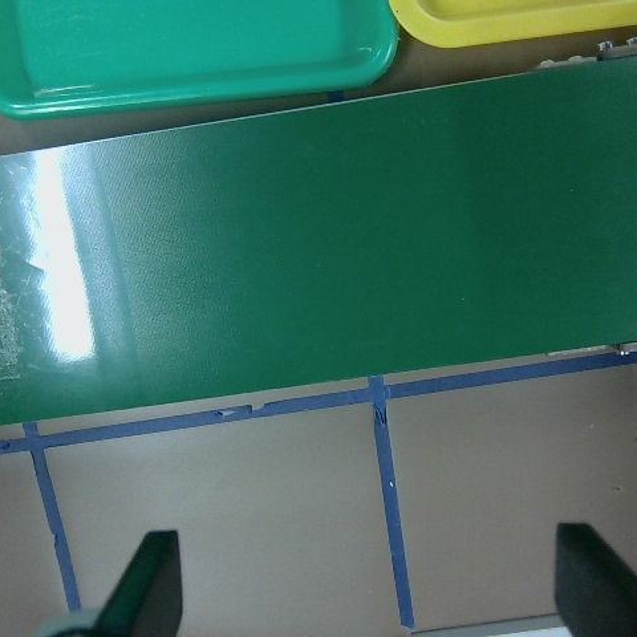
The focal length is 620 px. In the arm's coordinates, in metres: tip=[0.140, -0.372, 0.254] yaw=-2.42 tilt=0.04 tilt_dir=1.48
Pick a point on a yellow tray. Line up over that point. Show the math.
Yellow tray: pixel (441, 23)
Going straight down, the gripper lands at: (349, 374)
Error right in the picture ≈ 0.056 m
Error up in the picture ≈ 0.196 m
Picture right, in the arm's axes = (cos(yaw), sin(yaw)) = (cos(-2.42), sin(-2.42)) = (-0.751, -0.661)
Picture up, in the arm's axes = (-sin(yaw), cos(yaw)) = (0.661, -0.751)
Move = error right · picture right + error up · picture up = 0.056 · (-0.751, -0.661) + 0.196 · (0.661, -0.751) = (0.087, -0.184) m
Target = tip + move = (0.140, -0.372) + (0.087, -0.184) = (0.227, -0.556) m
Length of the move = √(0.087² + (-0.184)²) = 0.204 m
Already lined up (within 0.02 m)? 0.204 ≥ 0.02, so no
